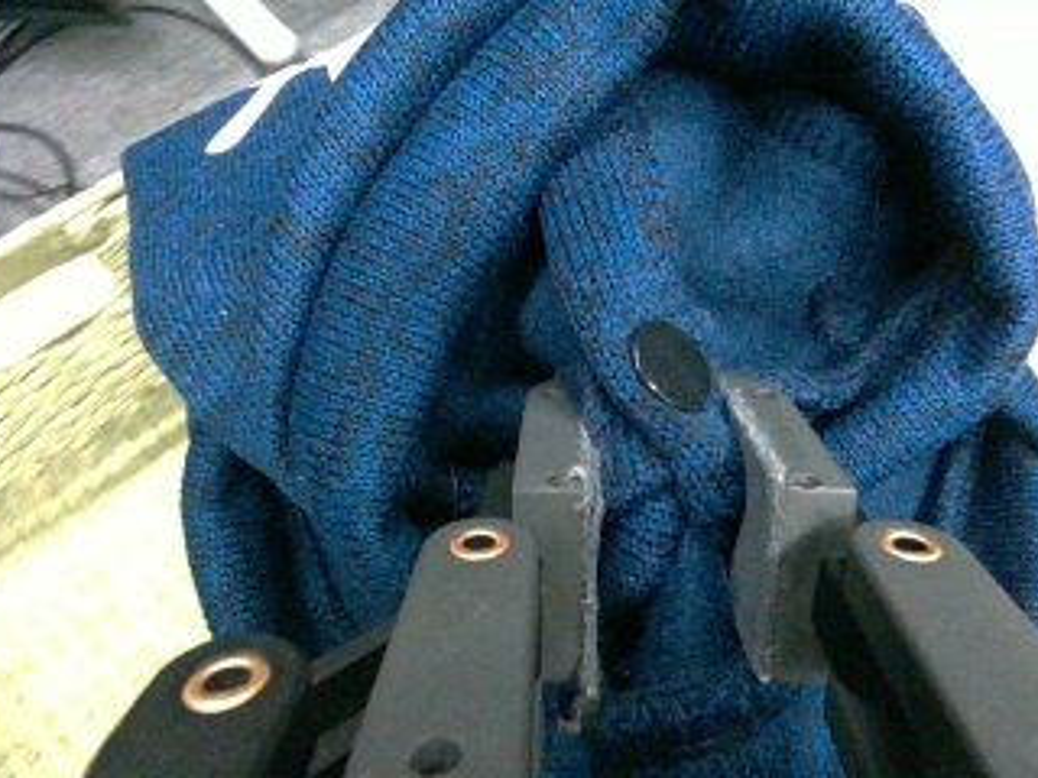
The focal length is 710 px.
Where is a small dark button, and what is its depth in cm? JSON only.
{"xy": [669, 361], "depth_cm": 9.2}
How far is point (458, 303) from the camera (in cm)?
8.9
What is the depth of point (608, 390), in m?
0.091
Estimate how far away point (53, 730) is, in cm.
29.0
